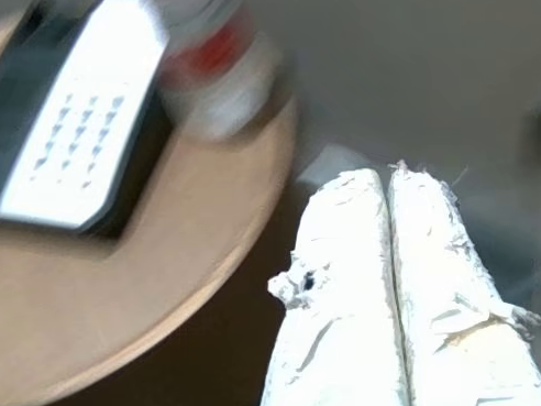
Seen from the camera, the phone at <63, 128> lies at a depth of 54.4 centimeters.
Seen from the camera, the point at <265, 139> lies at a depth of 53.9 centimeters.
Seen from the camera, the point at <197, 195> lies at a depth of 52.7 centimeters.
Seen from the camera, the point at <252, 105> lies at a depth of 53.6 centimeters.
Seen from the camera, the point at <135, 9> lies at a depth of 58.0 centimeters.
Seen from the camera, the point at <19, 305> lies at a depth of 51.2 centimeters.
